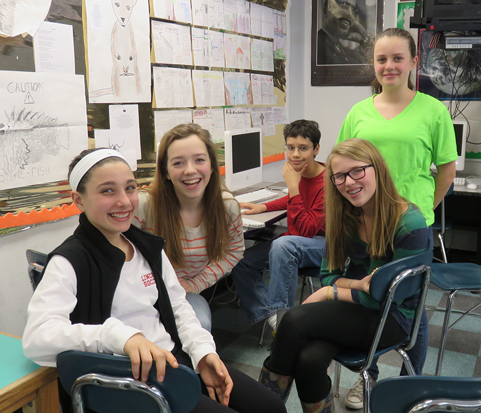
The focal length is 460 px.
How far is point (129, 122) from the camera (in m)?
2.393
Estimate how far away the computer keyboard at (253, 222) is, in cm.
226.0
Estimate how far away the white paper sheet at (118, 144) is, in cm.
234.8
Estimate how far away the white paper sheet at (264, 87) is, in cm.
361.5
